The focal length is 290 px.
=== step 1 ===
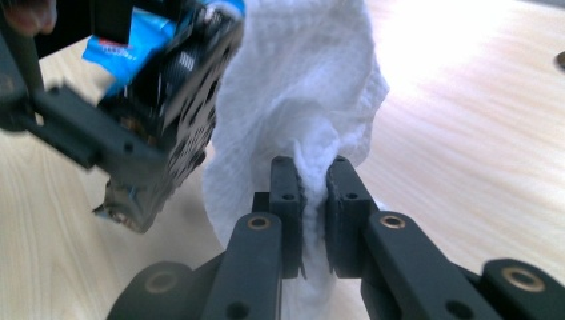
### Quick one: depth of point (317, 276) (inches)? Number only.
3.7

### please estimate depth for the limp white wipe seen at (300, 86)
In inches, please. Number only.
3.8

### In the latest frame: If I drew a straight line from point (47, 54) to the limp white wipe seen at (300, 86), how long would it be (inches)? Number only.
21.1

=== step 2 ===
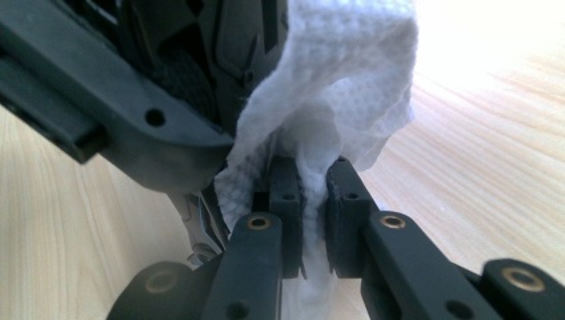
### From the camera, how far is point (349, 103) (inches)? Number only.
3.7

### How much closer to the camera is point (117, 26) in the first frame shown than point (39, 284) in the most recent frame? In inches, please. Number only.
2.0

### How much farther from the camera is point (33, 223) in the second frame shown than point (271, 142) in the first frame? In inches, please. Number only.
5.3

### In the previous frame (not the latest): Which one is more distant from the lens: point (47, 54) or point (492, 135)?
point (47, 54)

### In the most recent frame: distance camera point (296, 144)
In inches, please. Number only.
3.8

